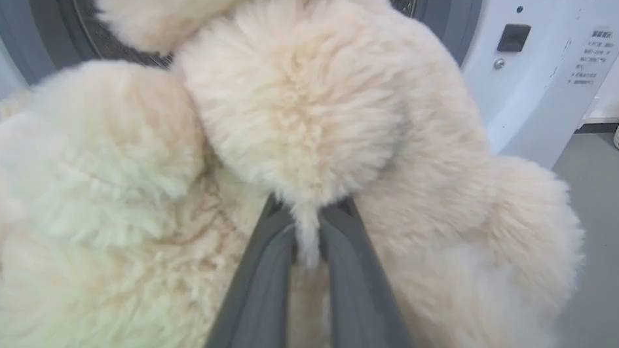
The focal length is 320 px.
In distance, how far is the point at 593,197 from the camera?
2.651ft

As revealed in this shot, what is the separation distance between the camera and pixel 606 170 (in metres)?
0.898

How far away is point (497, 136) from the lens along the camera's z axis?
11.56 inches

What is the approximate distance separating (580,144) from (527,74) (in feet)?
3.349

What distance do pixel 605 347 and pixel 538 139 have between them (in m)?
0.504

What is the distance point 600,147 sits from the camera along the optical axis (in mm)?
992

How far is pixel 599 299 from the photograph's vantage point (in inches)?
23.44

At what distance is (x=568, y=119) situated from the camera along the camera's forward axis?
0.918ft

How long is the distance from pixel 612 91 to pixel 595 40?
1054 millimetres

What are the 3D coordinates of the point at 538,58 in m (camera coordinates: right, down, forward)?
(0.194, -0.097, 0.251)

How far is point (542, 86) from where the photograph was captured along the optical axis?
25.7 cm

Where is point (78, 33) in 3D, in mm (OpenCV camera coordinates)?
(-194, -118, 257)

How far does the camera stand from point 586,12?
0.706 ft

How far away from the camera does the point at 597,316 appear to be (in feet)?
1.867

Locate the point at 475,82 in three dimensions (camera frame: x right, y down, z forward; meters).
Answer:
(0.145, -0.080, 0.266)
